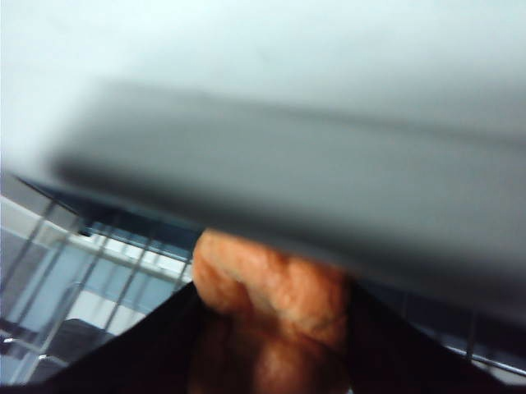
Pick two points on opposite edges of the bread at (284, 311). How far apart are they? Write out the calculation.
Real size ≈ 3.3 cm
Opposite edges: (210, 311), (344, 311)
Size in pixels = 344 - 210 = 134 px
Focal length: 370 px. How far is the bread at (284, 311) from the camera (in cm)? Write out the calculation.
Depth = focal length · real size / size in pixels = 370 · 3.3 / 134 = 9.1 cm
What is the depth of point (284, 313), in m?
0.085
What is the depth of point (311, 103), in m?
0.081
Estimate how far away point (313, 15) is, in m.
0.064
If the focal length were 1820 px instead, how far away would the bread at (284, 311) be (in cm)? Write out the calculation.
Depth = focal length · real size / size in pixels = 1820 · 3.3 / 134 = 44.8 cm
